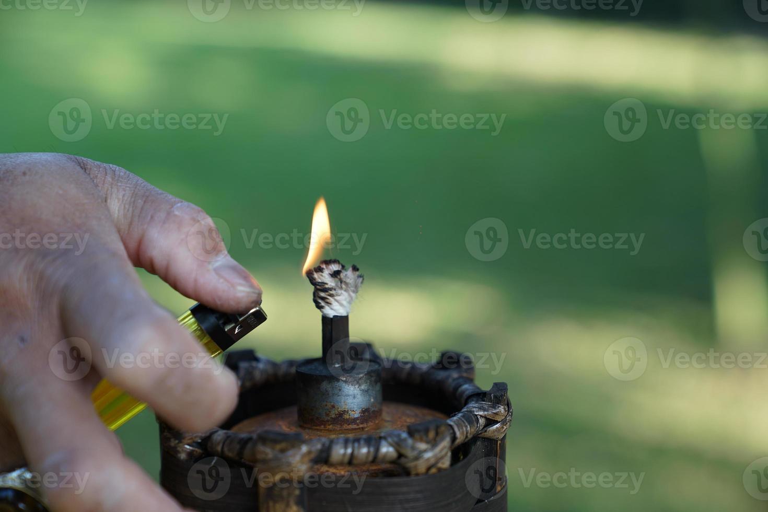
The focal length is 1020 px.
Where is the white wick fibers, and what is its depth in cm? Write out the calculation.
Pixel: (334, 287)
Edge pixels: (332, 259), (337, 315)
Span in pixels = sqrt((337 - 332)^2 + (315 - 259)^2) = 56 px
True span: about 2.0 cm
Depth = focal length * true span / span in pixels = 1020 * 2.0 / 56 = 36.4 cm
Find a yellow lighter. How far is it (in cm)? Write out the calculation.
Pixel: (199, 328)
Edge pixels: (98, 413), (259, 307)
Span in pixels = sqrt((259 - 98)^2 + (413 - 307)^2) = 193 px
True span: about 6.3 cm
Depth = focal length * true span / span in pixels = 1020 * 6.3 / 193 = 33.3 cm
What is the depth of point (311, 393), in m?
0.350
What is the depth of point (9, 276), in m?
0.318
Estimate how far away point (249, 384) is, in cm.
39.3
